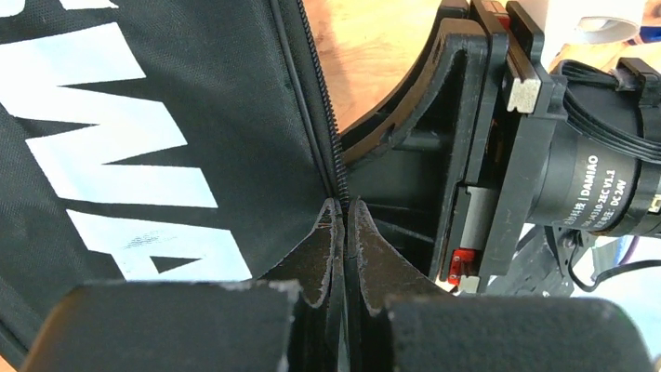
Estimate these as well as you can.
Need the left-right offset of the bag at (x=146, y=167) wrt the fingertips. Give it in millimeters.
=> Close to 82 mm left.
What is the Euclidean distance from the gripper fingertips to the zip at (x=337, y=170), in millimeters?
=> 14 mm away.
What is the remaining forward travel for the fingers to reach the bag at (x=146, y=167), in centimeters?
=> Close to 1.9 cm.
